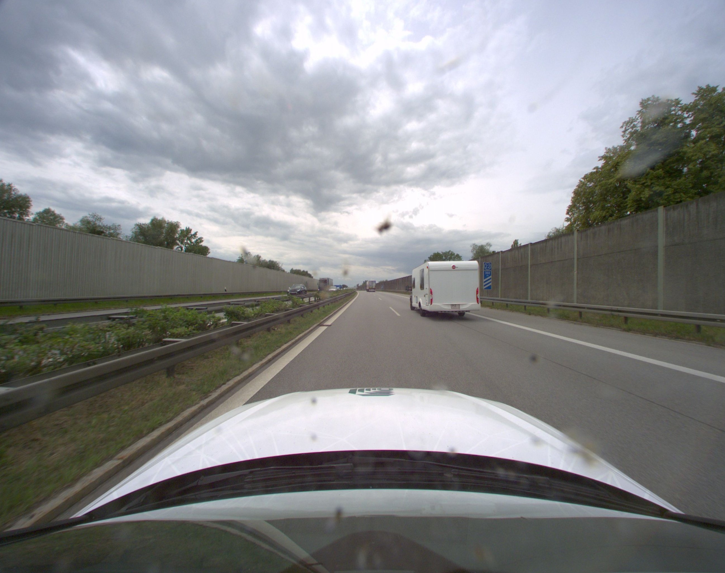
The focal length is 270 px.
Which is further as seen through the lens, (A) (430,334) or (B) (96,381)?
(A) (430,334)

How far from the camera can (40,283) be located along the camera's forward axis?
14765 millimetres

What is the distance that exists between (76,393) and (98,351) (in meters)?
1.19

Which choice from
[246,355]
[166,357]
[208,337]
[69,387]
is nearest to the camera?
[69,387]

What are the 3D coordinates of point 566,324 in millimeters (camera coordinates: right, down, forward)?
(7716, 1414, 10130)

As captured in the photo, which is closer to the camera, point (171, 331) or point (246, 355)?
point (171, 331)

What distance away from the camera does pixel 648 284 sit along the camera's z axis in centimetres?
1004

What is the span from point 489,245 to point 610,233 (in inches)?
2180

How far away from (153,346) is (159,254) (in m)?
23.7

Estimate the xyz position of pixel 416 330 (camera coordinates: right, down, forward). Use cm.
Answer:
(184, 148, 930)

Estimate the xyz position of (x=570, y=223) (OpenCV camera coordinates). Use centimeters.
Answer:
(2384, -712, 3067)

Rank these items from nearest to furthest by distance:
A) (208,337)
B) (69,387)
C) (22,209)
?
1. (69,387)
2. (208,337)
3. (22,209)

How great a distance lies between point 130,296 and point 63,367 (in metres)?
19.0

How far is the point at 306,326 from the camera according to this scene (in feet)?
31.5

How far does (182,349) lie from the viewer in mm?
4006

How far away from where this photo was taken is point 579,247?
44.1ft

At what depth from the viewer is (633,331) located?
339 inches

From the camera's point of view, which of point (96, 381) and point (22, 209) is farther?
point (22, 209)

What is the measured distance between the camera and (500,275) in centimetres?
1924

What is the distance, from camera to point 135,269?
20.6 meters

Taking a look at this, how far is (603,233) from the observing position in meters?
12.1

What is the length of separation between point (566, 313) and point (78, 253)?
2687 cm

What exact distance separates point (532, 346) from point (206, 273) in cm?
3117
